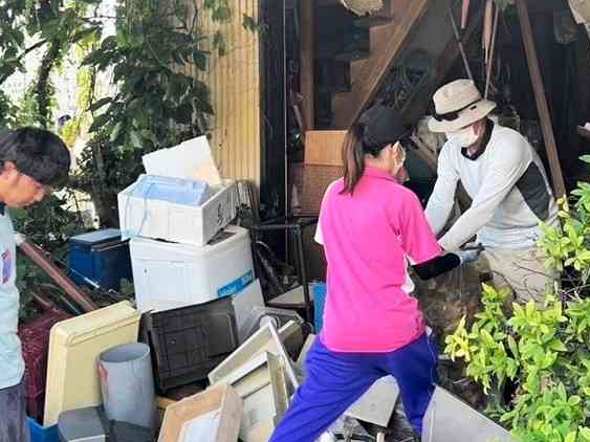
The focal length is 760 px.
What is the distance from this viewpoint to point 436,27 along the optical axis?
6275mm

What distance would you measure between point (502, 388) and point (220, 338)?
8.48 ft

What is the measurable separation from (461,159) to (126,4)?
11.0ft

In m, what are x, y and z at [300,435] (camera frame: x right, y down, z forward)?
(0.02, 0.92, 3.21)

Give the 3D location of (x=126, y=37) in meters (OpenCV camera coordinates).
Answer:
(-1.32, -1.44, 5.98)

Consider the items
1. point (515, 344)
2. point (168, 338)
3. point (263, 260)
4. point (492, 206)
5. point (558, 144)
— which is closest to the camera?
point (515, 344)

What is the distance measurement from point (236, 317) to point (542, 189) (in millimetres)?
2268

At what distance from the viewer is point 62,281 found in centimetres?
511

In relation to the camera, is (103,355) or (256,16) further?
(256,16)

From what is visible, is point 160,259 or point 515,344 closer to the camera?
point 515,344

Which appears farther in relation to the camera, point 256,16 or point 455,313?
point 256,16

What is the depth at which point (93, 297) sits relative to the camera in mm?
5559

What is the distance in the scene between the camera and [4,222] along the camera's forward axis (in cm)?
286

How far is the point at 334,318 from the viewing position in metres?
3.26

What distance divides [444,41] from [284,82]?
141cm

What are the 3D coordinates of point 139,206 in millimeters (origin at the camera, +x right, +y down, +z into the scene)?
(-1091, -99, 5324)

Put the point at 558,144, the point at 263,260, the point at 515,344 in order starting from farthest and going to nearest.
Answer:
1. the point at 558,144
2. the point at 263,260
3. the point at 515,344

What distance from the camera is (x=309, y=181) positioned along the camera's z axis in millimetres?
6496

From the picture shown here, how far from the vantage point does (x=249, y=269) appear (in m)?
5.53

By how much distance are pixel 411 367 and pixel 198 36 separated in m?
4.50

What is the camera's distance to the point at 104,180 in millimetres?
7217

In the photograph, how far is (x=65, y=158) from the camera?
2.81 metres

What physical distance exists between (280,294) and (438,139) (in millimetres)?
1818
